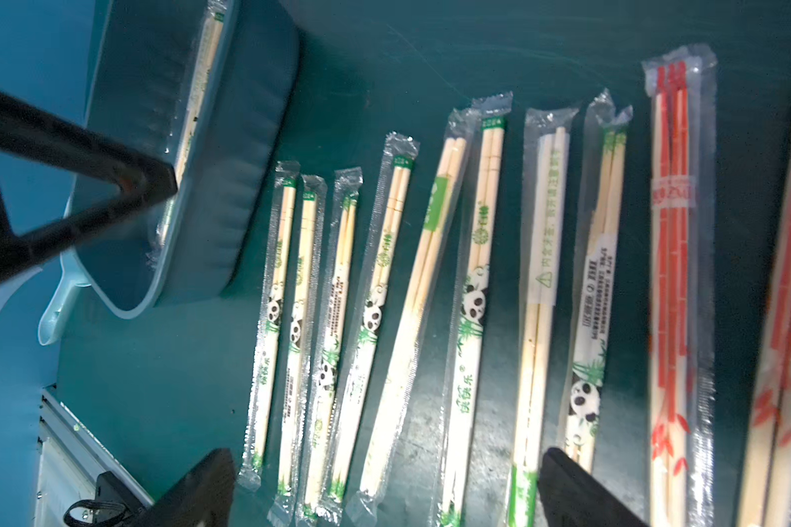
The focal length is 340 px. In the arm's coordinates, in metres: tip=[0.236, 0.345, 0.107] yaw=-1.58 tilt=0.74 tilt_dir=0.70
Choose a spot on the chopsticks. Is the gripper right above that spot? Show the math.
Chopsticks: at (475, 290)
Where the gripper would land: (471, 406)
Error right in the image ≈ 0.003 m
Error up in the image ≈ 0.056 m
Image right, in the arm's axes = (cos(yaw), sin(yaw)) = (cos(-1.58), sin(-1.58)) = (-0.009, -1.000)
Image up, in the arm's axes = (-sin(yaw), cos(yaw)) = (1.000, -0.009)
Move = error right * image right + error up * image up = 0.003 * (-0.009, -1.000) + 0.056 * (1.000, -0.009) = (0.056, -0.004) m
Target = tip + move = (0.236, 0.345) + (0.056, -0.004) = (0.292, 0.341) m
Length of the move = sqrt(0.056^2 + (-0.004)^2) = 0.056 m
Lined up (within 0.02 m)? 0.056 >= 0.02, so no
